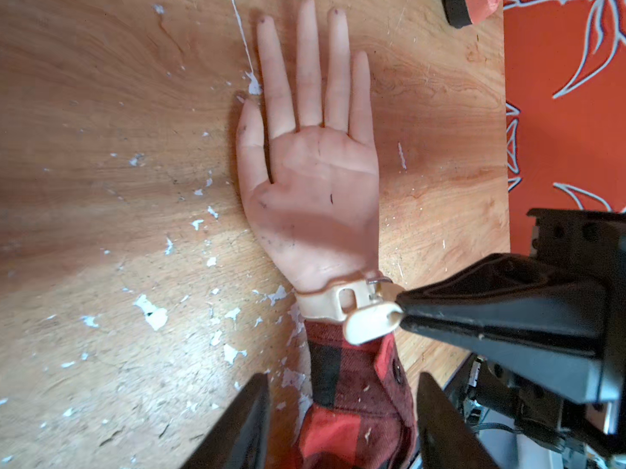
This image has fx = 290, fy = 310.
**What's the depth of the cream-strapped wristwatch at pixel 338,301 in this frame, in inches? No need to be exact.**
7 inches

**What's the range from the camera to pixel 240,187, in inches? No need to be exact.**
7 inches

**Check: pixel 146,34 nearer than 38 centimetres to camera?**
yes

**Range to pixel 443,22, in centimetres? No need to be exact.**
34 centimetres

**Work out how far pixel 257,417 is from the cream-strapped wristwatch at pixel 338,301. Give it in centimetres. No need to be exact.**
9 centimetres

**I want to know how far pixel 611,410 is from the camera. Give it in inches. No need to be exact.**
5 inches

